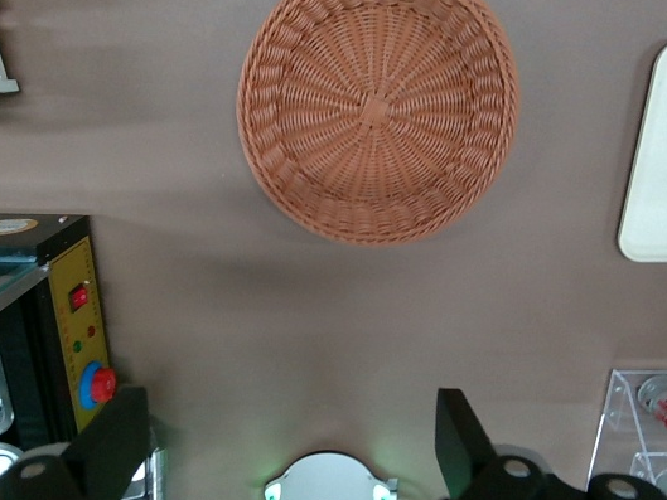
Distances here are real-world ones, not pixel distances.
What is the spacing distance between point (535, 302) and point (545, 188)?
156 millimetres

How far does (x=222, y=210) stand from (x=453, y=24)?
33.7cm

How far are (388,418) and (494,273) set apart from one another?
26.3 centimetres

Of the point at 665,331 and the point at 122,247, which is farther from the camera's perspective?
the point at 665,331

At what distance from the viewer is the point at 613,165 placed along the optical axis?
1.914 feet

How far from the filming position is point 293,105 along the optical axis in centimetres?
54.7

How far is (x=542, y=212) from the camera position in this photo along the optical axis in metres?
0.605

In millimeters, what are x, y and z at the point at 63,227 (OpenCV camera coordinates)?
(-306, -26, 551)

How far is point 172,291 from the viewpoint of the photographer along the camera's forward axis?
0.644 m

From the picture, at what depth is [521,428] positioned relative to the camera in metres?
0.721

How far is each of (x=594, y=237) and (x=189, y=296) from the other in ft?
1.727

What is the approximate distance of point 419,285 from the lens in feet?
2.100

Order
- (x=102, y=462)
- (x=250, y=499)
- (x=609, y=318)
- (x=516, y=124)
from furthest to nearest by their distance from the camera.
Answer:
(x=250, y=499), (x=609, y=318), (x=516, y=124), (x=102, y=462)

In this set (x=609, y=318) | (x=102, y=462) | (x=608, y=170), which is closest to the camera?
(x=102, y=462)

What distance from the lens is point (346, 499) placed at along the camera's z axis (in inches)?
25.89

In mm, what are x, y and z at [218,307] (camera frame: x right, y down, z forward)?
(-153, 77, 652)

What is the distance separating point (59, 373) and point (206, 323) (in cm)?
18.1

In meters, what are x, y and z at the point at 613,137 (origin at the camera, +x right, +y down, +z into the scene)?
(0.331, -0.133, 0.572)

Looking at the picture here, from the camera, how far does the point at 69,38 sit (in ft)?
1.756

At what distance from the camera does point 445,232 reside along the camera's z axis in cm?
61.4

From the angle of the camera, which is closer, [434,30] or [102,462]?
[102,462]

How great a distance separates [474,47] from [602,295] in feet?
1.211
